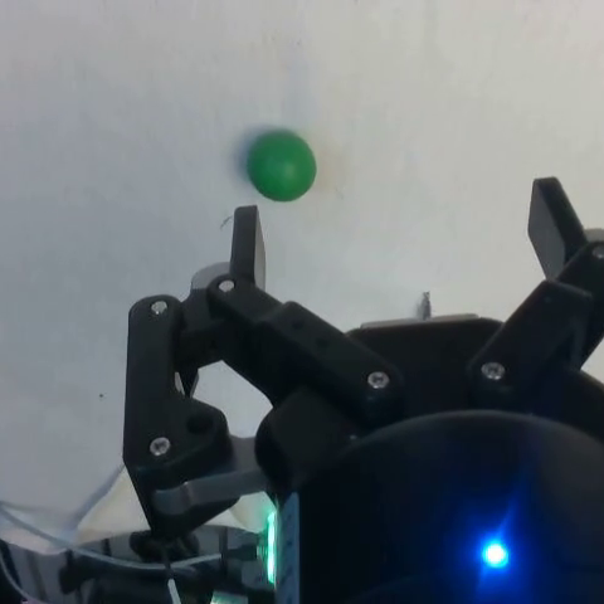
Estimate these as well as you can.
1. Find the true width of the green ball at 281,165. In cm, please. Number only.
4.2
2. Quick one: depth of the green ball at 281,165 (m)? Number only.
0.460
